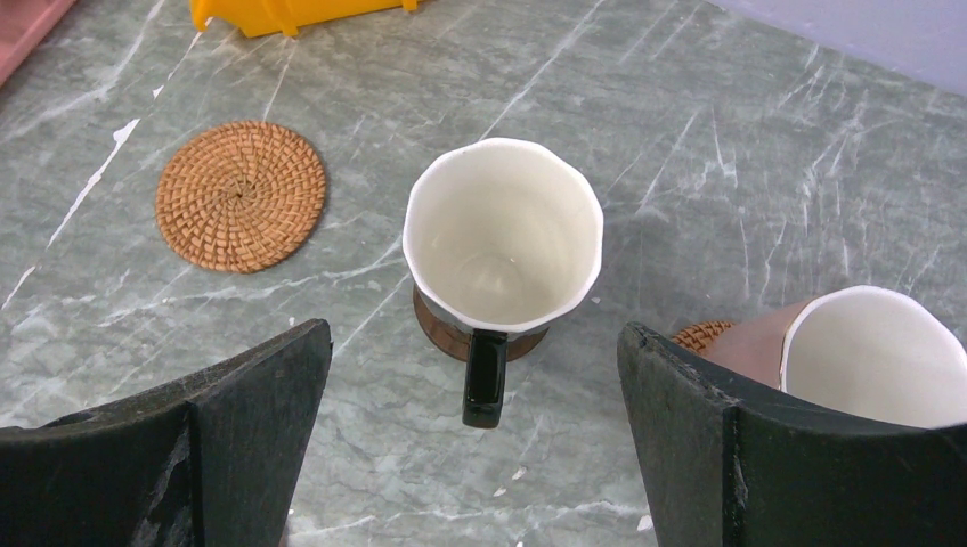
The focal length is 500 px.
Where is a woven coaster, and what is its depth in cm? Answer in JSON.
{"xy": [243, 177], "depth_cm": 32.2}
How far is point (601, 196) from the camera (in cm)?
34.0
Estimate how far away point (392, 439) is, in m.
0.29
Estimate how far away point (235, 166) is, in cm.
32.3
